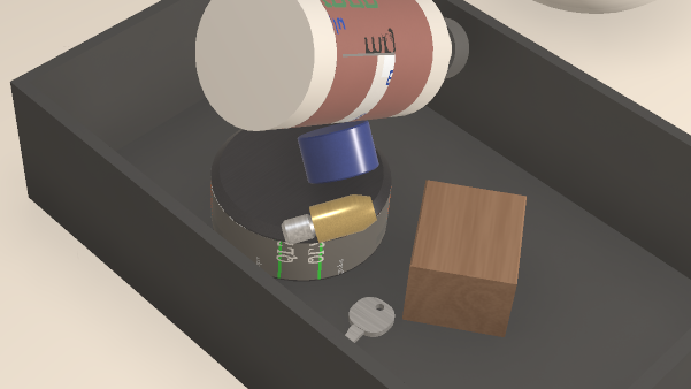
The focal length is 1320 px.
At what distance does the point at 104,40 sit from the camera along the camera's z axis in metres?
0.616

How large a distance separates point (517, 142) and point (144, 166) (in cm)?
18.9

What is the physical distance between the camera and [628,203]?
63.4 cm

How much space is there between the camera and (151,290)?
59.5 cm

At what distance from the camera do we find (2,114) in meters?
0.686

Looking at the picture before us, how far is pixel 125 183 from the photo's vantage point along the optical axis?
0.559m

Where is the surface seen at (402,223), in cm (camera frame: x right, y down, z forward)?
(2.8, 1.4, 64.4)

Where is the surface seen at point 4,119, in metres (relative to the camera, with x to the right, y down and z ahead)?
(-0.178, -0.039, 0.684)

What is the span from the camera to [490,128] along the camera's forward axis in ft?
2.225

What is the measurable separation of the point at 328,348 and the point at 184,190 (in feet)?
0.576

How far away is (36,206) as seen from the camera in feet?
2.105

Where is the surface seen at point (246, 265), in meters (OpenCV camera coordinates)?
(-0.039, 0.028, 0.524)

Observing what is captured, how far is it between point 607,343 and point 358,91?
166 mm

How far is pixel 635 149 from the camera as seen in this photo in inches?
24.14

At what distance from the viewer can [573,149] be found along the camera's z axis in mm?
643
